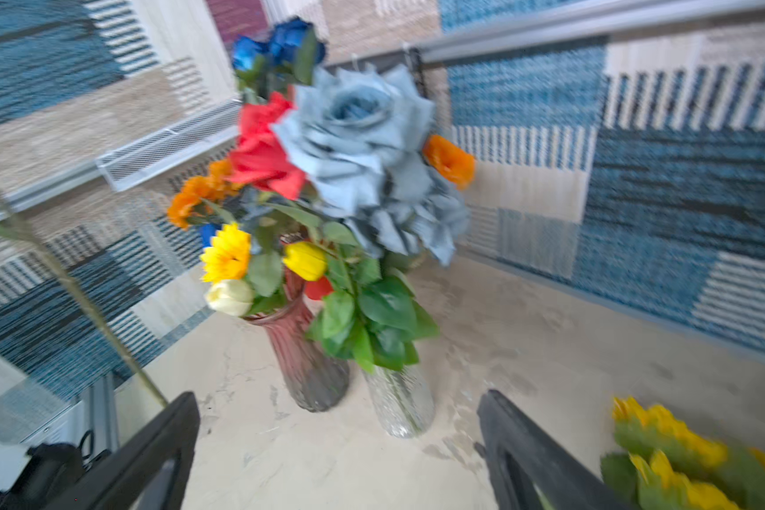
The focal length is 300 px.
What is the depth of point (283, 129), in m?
0.176
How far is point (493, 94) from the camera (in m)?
0.476
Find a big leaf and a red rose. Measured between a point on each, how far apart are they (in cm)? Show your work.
Big leaf: pixel (386, 306), depth ≈ 27.5 cm
Red rose: pixel (262, 168), depth ≈ 20.1 cm
Offset across the image ≈ 13.9 cm
Depth offset = 27.5 - 20.1 = 7.4 cm
Straight-line distance = √(offset across the image² + depth offset²) = √(13.9² + 7.4²) = 15.7 cm
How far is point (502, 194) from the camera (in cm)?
54.9
